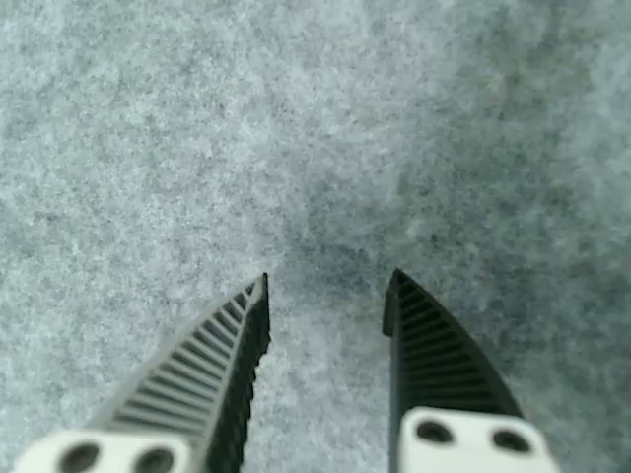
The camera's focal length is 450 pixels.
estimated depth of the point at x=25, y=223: 14.4 cm
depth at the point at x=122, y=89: 13.4 cm
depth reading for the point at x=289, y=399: 12.4 cm
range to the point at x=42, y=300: 14.3 cm
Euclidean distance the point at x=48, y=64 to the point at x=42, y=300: 7.4 cm
